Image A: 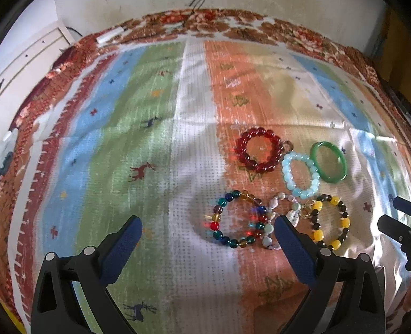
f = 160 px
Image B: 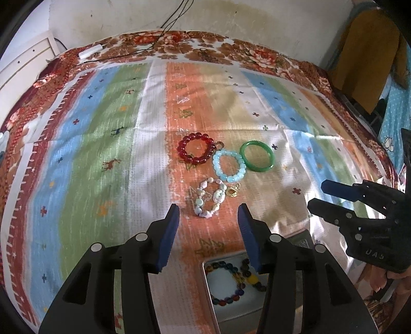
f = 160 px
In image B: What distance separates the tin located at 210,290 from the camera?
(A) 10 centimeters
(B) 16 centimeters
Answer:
B
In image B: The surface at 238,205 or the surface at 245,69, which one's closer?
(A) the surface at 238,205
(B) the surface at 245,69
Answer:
A
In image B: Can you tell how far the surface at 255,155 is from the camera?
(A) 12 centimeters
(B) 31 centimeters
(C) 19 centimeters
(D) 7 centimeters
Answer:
B
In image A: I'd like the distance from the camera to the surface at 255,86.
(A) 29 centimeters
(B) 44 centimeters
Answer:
A
